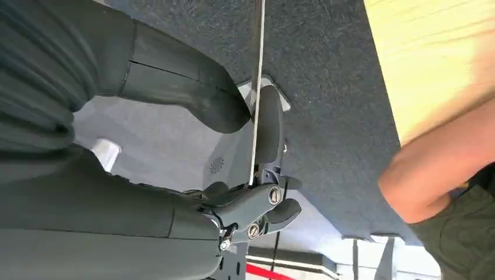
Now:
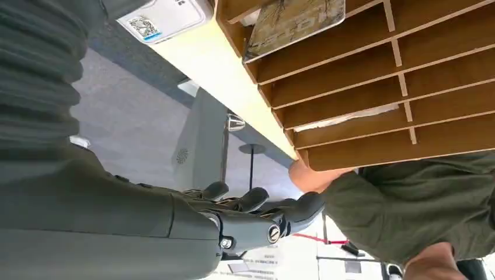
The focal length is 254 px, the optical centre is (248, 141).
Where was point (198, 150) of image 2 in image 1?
[236, 161]
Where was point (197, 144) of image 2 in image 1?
[236, 154]
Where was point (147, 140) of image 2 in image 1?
[178, 156]
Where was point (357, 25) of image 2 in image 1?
out of view
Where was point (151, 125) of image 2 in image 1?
[185, 138]
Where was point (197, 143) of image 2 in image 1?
[237, 153]
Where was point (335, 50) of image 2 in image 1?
out of view
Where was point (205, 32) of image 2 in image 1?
out of view
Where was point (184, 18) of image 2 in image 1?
out of view
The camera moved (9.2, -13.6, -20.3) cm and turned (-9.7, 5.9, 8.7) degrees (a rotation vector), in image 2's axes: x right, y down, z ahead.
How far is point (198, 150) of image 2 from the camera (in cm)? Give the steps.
Same point in image 1: (236, 161)
Lens distortion: small
With the camera's turn undone = (236, 161) rotated by (9.7, -5.9, -8.7) degrees = (210, 122)
Shift in y = 122 - 150 = -28 px
Pixels from centre = 122 - 141 = -19 px
Depth = (focal length * move down - pixels from centre * move ahead) / shift = (254 * (-13.6) - (-19) * (-20.3)) / (-28) = (-3454.4 - 385.7) / (-28) = -3840.1 / (-28) = 137.1 cm
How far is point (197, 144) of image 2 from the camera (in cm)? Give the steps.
Same point in image 1: (236, 154)
Lens distortion: small
With the camera's turn undone = (236, 154) rotated by (9.7, -5.9, -8.7) degrees = (208, 115)
Shift in y = 115 - 144 = -29 px
Pixels from centre = 115 - 141 = -26 px
Depth = (focal length * move down - pixels from centre * move ahead) / shift = (254 * (-13.6) - (-26) * (-20.3)) / (-29) = (-3454.4 - 527.8) / (-29) = -3982.2 / (-29) = 137.3 cm
